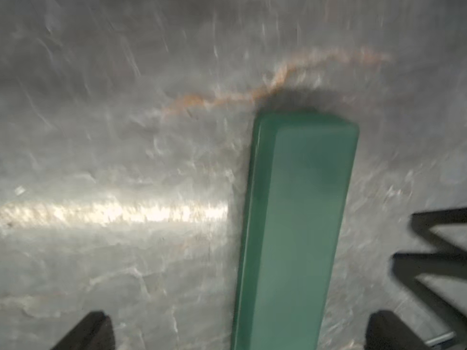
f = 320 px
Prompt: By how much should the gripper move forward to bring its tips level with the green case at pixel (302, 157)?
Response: Approx. 117 mm.

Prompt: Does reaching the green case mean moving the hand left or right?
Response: I'd say right.

